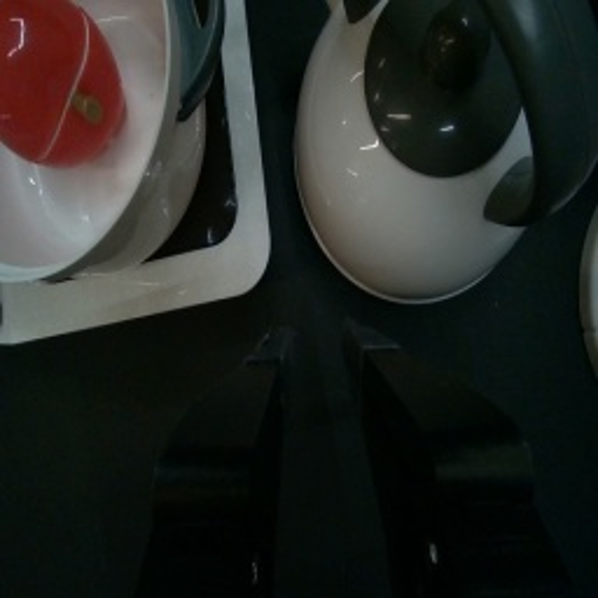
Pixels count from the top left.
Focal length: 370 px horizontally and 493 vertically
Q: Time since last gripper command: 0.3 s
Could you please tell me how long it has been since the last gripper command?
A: It has been 0.3 s since the last gripper command.
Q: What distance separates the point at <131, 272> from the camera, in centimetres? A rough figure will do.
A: Roughly 18 centimetres
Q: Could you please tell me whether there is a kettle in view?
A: Yes, there is.
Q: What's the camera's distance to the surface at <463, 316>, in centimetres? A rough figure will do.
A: Roughly 19 centimetres
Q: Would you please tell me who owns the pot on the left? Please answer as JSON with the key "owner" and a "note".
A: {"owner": null, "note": "I can't tell who owns the pot from a photo."}
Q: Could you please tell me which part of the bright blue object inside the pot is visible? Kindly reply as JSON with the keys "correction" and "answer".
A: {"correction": "The object inside the pot is red, not bright blue.", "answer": "Its rounded, glossy surface is visible, with a small brownish-gold part on it."}
